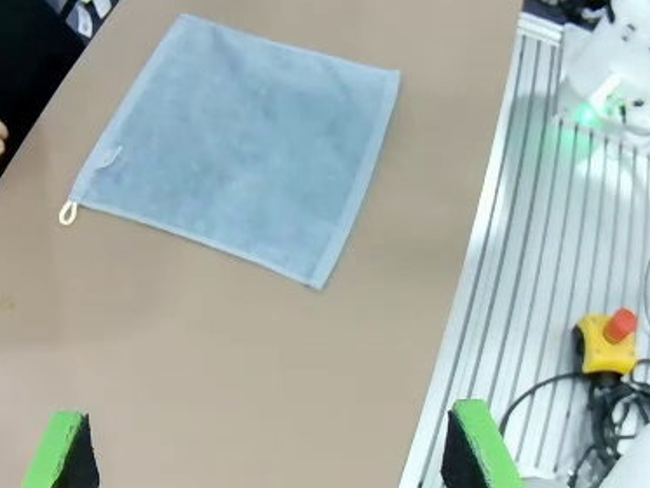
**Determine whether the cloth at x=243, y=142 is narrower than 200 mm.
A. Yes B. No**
B.

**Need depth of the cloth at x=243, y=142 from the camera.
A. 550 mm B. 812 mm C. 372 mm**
B.

